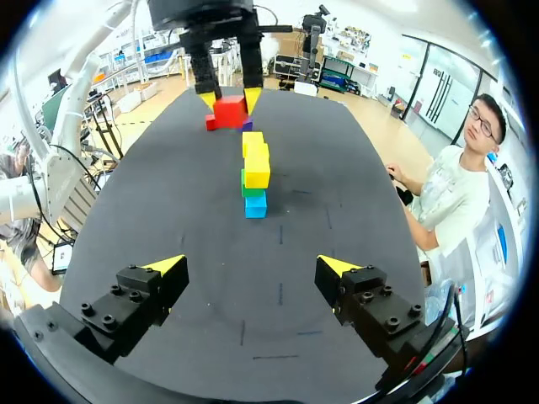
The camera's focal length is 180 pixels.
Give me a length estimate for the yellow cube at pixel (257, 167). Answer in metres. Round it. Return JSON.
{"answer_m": 0.04}

